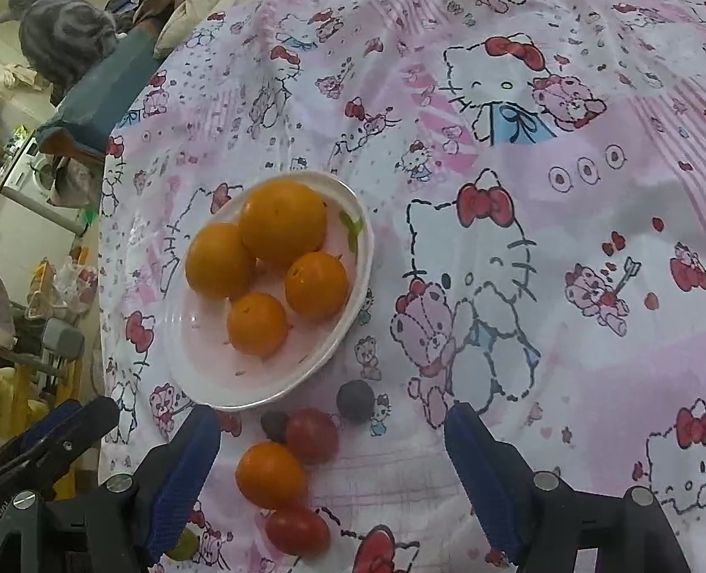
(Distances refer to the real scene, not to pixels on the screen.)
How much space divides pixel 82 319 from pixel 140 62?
1.599 metres

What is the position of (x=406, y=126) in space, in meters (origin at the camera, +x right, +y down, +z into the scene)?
(0.043, -0.128, 0.269)

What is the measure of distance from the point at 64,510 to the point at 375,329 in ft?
0.608

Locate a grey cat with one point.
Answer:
(57, 39)

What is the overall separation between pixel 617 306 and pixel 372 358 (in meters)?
0.144

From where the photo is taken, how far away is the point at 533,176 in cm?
20.0

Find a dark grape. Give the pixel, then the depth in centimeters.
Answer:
(355,401), 20.7 centimeters

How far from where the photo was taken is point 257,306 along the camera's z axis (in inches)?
9.50

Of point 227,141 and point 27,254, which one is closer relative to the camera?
point 227,141

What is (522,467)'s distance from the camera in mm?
76

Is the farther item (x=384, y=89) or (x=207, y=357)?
(x=384, y=89)

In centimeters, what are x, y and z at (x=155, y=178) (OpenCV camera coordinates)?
(-26.5, -15.2, 43.1)

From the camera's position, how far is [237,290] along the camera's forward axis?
10.94 inches

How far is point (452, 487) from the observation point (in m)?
0.158

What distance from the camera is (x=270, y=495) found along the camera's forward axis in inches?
7.15

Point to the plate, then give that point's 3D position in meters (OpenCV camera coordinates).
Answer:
(204, 358), at (-0.118, 0.057, 0.271)

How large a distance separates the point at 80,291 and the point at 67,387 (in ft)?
2.207

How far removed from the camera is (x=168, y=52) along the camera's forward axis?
2.087ft

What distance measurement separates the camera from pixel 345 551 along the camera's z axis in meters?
0.164

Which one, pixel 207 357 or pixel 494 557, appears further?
pixel 207 357
